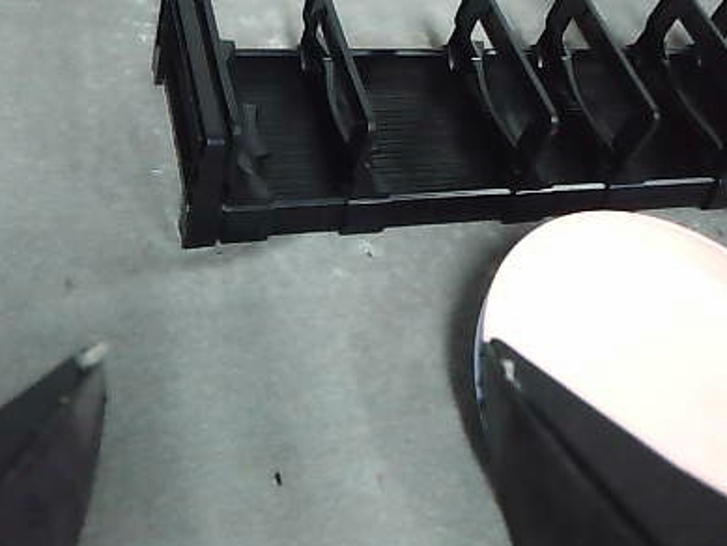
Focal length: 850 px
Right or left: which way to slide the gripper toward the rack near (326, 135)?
right
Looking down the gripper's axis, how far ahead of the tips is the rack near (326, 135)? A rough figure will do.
33 cm
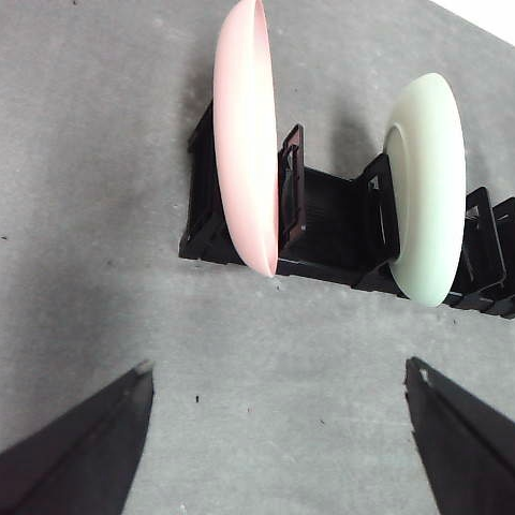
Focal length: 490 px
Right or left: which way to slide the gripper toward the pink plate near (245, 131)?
left
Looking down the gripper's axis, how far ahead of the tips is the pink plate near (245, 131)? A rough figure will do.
18 cm
